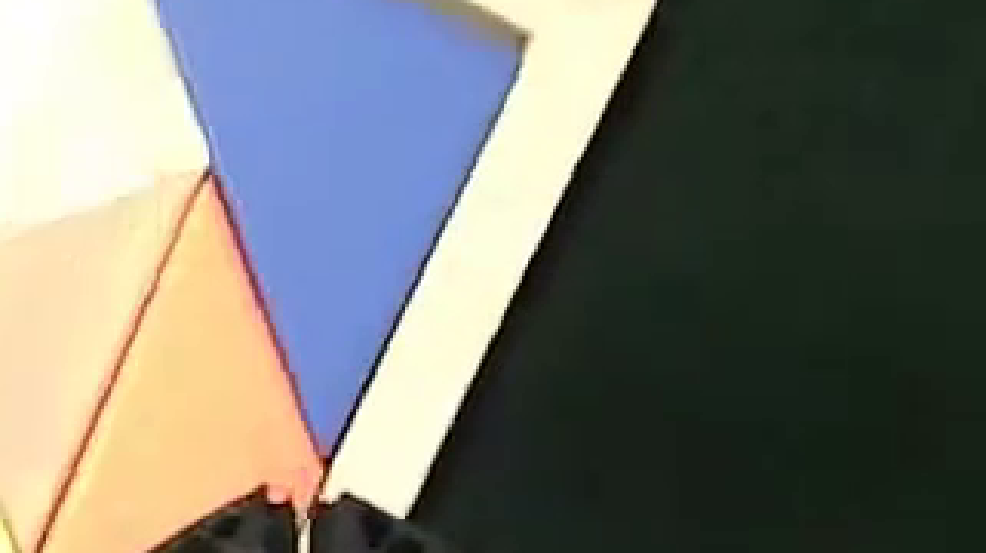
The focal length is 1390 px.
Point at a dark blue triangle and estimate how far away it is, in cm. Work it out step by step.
Pixel: (327, 127)
Endpoints: (209, 164), (519, 57)
Span in pixels = √((519 - 209)² + (164 - 57)²) = 328 px
Real span ≈ 3.6 cm
Depth = focal length · real span / span in pixels = 1390 · 3.6 / 328 = 15.3 cm
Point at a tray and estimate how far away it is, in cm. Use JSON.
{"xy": [575, 23], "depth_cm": 15.1}
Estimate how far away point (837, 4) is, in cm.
15.8
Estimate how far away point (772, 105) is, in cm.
16.0
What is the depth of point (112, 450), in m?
0.159
